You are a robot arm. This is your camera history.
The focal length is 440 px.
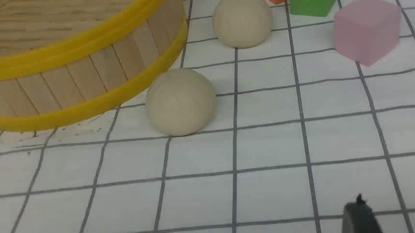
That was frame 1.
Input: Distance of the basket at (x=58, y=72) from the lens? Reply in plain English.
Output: Its depth is about 0.325 metres.
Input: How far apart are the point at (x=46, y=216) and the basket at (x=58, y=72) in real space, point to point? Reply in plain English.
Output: ~0.101 metres
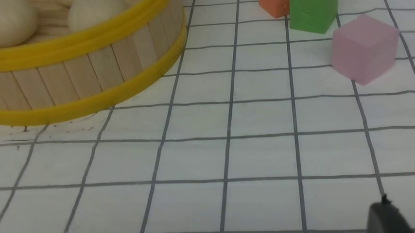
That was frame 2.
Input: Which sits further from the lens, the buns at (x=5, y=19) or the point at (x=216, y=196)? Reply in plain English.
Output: I think the buns at (x=5, y=19).
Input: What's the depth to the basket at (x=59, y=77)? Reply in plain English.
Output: Approximately 0.329 metres.
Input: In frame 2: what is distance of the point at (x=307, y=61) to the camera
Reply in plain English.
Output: 0.363 metres or so.
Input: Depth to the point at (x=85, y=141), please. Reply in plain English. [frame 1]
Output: Somewhere near 0.342 metres.
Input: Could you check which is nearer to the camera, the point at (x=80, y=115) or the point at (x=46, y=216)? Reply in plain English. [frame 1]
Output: It's the point at (x=46, y=216).
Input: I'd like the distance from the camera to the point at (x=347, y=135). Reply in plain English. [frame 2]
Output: It's 0.294 metres away.
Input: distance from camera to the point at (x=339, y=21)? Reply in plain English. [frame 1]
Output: The depth is 0.321 metres.
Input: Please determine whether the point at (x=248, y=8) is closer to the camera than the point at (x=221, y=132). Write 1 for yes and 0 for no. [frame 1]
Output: 0
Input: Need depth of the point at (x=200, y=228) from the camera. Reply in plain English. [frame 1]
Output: Looks like 0.260 metres.
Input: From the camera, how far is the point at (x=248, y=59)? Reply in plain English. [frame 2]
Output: Roughly 0.378 metres from the viewpoint.
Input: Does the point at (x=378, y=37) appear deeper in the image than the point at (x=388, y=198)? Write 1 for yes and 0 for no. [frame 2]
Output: 1
